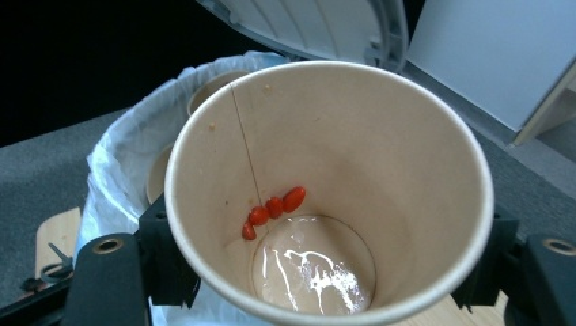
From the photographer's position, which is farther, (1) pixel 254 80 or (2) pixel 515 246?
(1) pixel 254 80

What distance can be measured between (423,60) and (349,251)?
1732 millimetres

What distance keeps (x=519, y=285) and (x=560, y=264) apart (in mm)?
10

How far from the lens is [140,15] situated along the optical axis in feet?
3.827

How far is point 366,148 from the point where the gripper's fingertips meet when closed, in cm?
2.5

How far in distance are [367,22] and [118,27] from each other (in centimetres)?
129.3

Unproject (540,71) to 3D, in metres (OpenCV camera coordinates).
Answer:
(0.995, -0.360, 1.154)

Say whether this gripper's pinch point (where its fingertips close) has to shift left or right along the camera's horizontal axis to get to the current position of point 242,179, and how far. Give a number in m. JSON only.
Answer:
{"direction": "left", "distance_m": 0.026}

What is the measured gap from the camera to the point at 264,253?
0.142 m

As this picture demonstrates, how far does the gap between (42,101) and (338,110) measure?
1.571 meters

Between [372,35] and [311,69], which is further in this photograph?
[372,35]

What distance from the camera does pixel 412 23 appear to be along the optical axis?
1328 mm

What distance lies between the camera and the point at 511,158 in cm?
130.9

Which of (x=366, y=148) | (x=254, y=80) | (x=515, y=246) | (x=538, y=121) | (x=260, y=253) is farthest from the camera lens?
(x=538, y=121)

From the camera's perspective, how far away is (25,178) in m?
1.250

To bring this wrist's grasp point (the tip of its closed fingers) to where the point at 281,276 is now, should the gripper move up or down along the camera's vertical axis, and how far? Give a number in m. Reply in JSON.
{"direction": "down", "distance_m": 0.044}

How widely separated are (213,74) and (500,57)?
4.665 feet

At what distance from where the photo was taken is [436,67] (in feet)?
5.076

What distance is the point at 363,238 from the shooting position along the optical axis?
0.149 metres

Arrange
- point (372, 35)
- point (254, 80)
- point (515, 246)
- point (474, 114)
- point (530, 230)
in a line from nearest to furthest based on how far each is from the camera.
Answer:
point (515, 246) → point (254, 80) → point (372, 35) → point (530, 230) → point (474, 114)

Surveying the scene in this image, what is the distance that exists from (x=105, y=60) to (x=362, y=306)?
4.755 feet

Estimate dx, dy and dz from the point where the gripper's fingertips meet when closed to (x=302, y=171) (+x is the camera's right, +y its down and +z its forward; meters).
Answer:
(-0.002, -0.002, 0.027)

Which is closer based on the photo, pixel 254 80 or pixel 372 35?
pixel 254 80

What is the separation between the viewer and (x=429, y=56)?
1.560m

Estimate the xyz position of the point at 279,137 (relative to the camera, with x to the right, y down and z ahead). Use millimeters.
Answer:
(-3, -10, 116)

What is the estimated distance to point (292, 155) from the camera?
0.422ft

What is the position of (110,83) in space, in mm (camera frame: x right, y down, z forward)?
(-787, -353, 1307)
